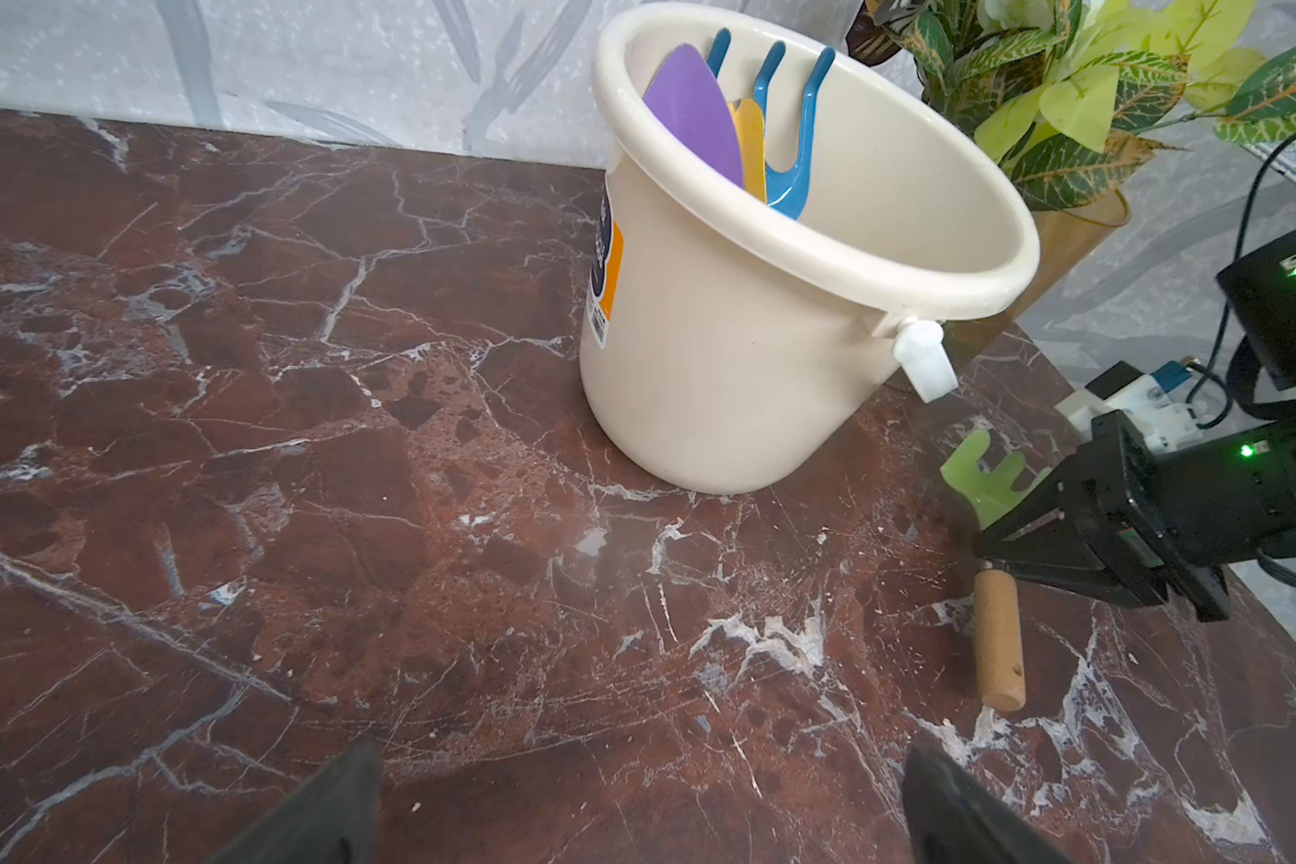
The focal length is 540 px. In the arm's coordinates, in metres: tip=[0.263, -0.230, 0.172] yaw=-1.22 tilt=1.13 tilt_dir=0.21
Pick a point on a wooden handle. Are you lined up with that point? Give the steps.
Wooden handle: pixel (997, 642)
Spot straight below the gripper: (520, 850)
Gap right in the image ≈ 0.258 m
Gap up in the image ≈ 0.097 m
Image right, in the arm's axes = (cos(yaw), sin(yaw)) = (cos(-1.22), sin(-1.22)) = (0.344, -0.939)
Image up, in the arm's axes = (-sin(yaw), cos(yaw)) = (0.939, 0.344)
Move = gap right · image right + gap up · image up = 0.258 · (0.344, -0.939) + 0.097 · (0.939, 0.344) = (0.180, -0.209) m
New position = tip + move = (0.263, -0.230) + (0.180, -0.209) = (0.443, -0.439) m
Length of the move = √(0.180² + (-0.209)²) = 0.276 m
Lined up (within 0.02 m)? 0.276 ≥ 0.02, so no
